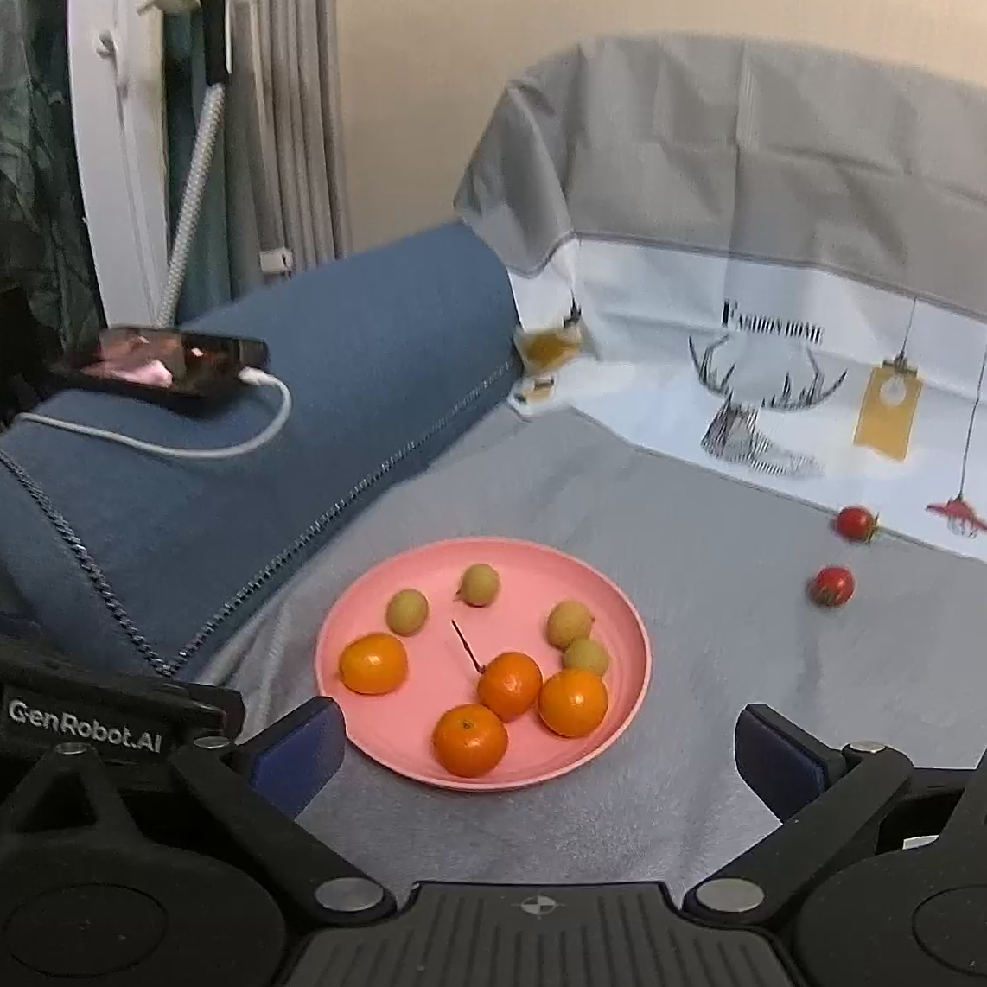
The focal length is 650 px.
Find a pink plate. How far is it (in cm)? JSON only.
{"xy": [391, 727], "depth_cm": 35.4}
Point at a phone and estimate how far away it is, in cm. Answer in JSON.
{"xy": [175, 368], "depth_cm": 35.2}
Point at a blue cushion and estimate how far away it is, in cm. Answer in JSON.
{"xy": [136, 559], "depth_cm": 30.2}
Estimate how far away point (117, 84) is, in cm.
67.8
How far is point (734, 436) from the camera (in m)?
0.625
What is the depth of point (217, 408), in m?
0.355
